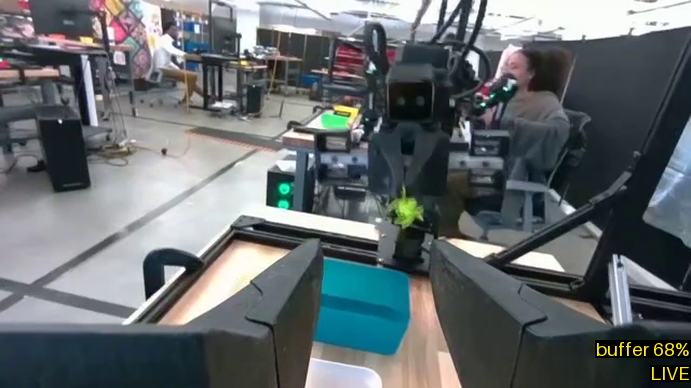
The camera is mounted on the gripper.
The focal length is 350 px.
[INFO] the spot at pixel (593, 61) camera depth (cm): 348
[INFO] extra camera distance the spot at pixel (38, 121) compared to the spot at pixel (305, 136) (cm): 85
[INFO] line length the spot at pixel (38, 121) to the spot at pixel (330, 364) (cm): 334
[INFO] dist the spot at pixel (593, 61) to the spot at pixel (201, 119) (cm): 521
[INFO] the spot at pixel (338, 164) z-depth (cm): 37
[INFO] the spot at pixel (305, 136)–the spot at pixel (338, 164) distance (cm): 146
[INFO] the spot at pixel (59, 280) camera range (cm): 184
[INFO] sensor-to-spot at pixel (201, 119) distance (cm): 552
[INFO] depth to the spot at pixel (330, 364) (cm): 40
